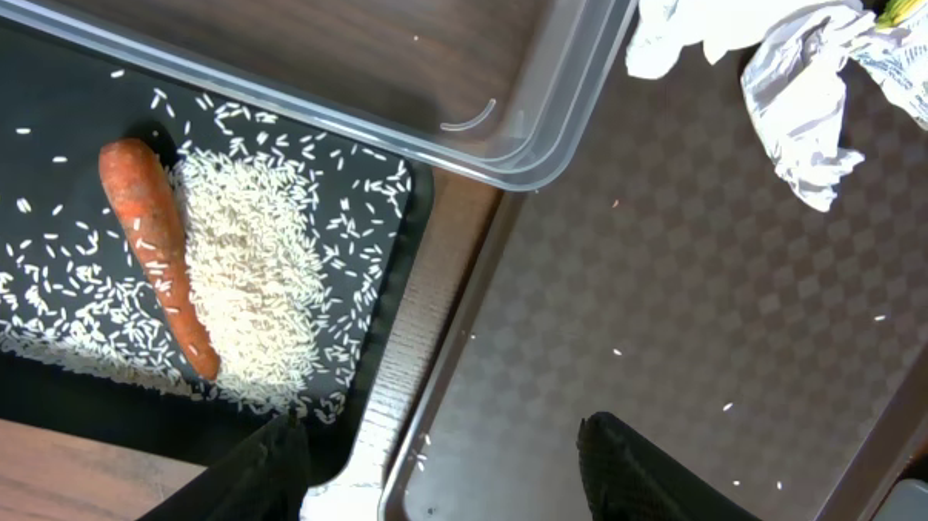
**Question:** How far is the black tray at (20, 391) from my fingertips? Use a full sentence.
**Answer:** The gap from the gripper tips to the black tray at (20, 391) is around 27.4 centimeters.

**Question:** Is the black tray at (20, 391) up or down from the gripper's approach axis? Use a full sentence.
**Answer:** In the tool frame, pointing straight at the black tray at (20, 391) requires the gripper to move down.

